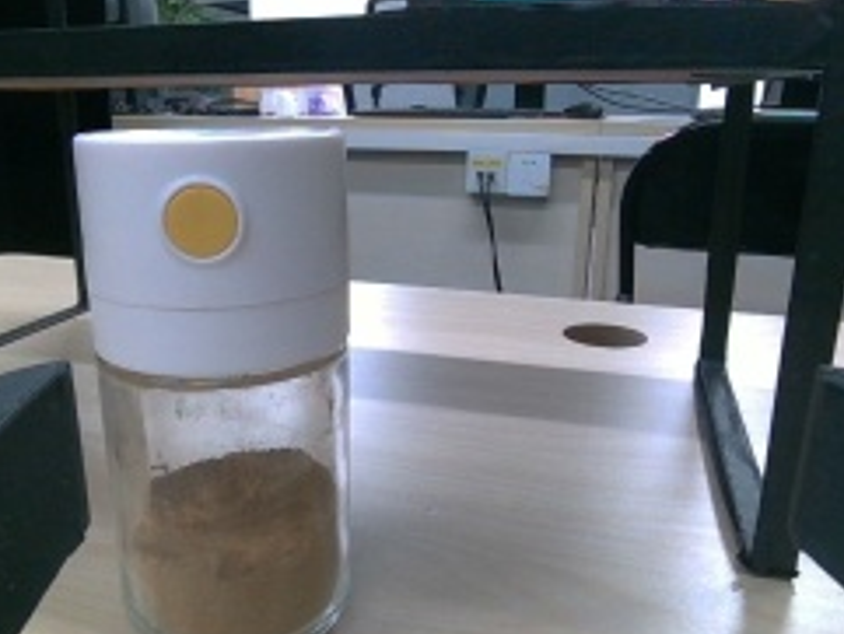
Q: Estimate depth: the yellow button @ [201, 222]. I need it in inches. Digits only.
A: 7.1
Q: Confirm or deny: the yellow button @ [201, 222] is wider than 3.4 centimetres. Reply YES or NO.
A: NO
